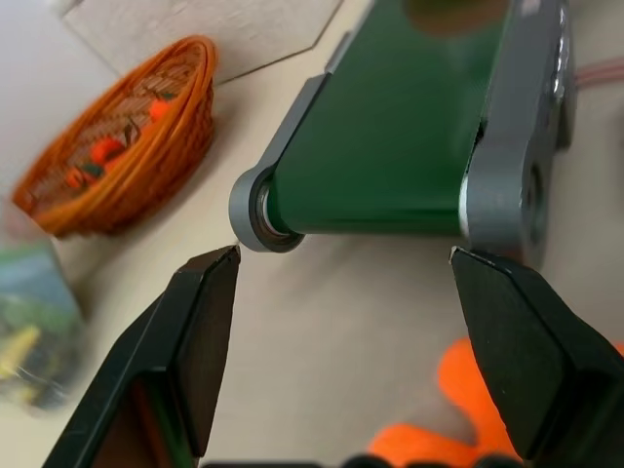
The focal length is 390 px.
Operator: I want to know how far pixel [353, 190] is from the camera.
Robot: 12.1 centimetres
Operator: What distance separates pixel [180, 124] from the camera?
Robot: 31.8 centimetres
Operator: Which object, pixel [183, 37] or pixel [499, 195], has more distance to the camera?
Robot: Pixel [183, 37]
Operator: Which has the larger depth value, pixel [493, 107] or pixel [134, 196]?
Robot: Pixel [134, 196]
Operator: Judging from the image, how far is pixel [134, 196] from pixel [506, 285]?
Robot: 29.6 centimetres
